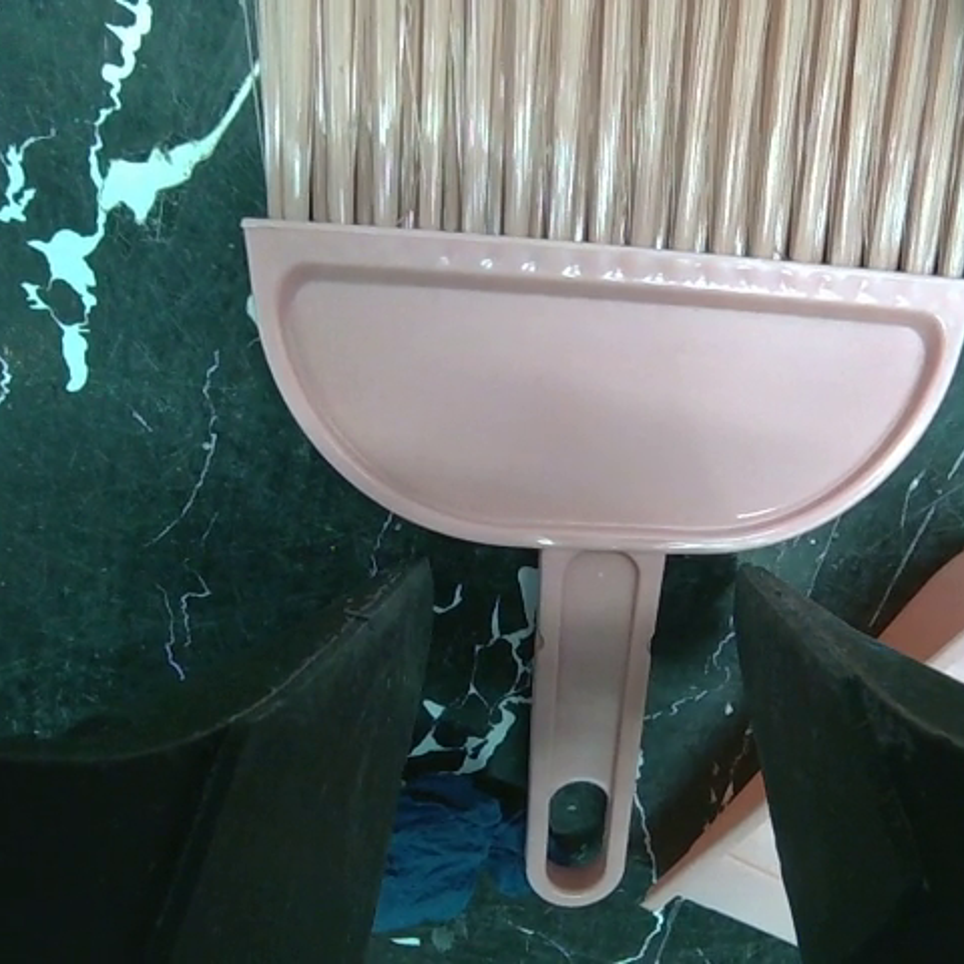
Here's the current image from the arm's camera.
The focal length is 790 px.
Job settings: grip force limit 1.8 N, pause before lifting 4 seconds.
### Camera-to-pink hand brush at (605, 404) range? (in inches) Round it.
5

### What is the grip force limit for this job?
The grip force limit is 1.8 N.

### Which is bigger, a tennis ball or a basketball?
A basketball

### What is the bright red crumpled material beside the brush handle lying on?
It's blue, not red, and it's on the dark green surface

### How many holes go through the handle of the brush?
There is one hole in the handle.

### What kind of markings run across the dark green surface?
Pale, marble-like veins

